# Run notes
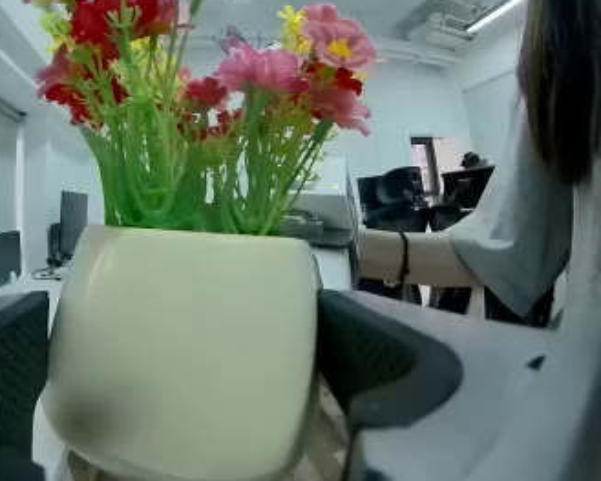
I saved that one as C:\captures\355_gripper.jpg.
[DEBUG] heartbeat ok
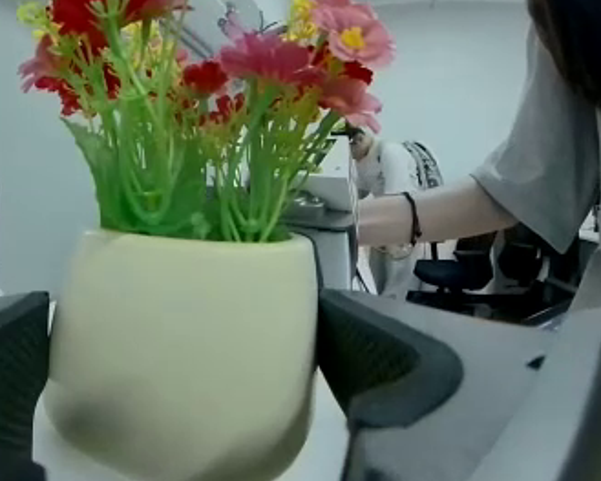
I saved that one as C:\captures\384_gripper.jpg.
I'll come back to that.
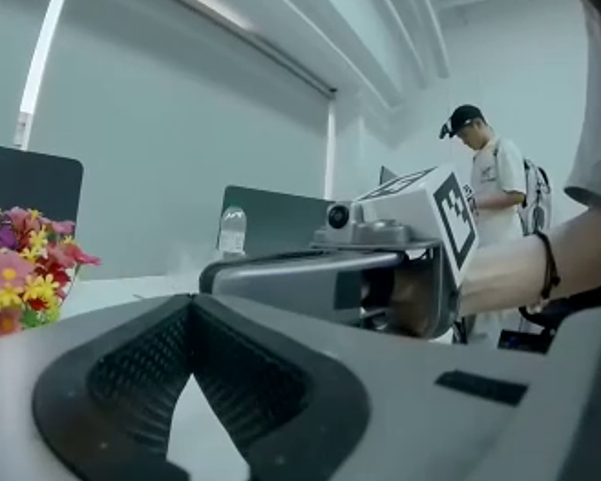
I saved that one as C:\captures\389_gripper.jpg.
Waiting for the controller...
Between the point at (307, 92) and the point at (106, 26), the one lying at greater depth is the point at (307, 92).
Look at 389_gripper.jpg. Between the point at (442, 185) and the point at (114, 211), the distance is 84.8 centimetres.
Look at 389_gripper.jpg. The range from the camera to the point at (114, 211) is 71.8 centimetres.
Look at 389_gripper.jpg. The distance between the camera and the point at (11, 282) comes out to 10.1 centimetres.
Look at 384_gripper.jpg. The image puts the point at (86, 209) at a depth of 68.5 centimetres.
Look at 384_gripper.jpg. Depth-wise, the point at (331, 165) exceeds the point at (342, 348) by 10.7 centimetres.
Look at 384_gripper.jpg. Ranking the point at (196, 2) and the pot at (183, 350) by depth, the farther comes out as the point at (196, 2).
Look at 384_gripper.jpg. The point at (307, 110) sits 8.4 centimetres from the camera.
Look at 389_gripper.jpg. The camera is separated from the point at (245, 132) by 115.6 centimetres.
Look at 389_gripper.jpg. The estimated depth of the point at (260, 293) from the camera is 12.1 centimetres.
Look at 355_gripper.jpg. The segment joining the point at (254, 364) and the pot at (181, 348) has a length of 2.2 centimetres.
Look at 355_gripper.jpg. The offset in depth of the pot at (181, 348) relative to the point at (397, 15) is -253.3 centimetres.
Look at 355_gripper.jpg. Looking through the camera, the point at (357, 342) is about 9.5 centimetres away.
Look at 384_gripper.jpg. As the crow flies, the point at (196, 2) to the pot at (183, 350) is 134.3 centimetres.
